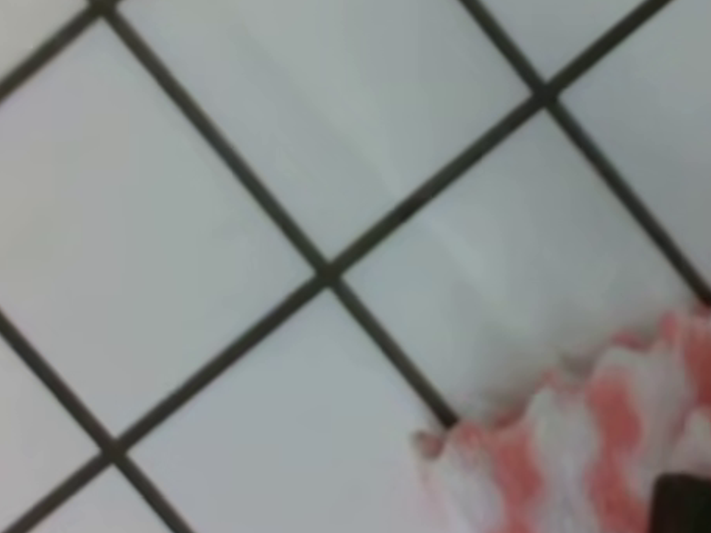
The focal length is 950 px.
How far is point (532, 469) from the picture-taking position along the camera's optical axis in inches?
5.36

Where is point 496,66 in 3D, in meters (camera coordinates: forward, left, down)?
(0.139, -0.020, -0.029)

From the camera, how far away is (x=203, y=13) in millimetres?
137

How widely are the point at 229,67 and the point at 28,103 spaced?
0.029 m

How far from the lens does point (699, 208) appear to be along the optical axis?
0.139 meters

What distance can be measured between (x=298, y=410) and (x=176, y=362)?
0.019 meters

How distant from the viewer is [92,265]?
13.7 cm

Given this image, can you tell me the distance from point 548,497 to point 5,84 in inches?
3.82

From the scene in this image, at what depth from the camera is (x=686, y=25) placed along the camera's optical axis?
14.0 cm

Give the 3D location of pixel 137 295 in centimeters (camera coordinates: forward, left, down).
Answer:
(13.7, 3.1, 0.4)

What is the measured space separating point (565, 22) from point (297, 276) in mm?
53

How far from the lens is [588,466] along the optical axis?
0.443 feet

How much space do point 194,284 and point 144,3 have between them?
0.132 ft

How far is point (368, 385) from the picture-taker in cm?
13.9

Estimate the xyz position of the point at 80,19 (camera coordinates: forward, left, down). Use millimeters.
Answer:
(136, 39, -35)

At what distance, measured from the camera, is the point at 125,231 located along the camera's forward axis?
137 mm

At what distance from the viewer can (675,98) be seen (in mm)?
139
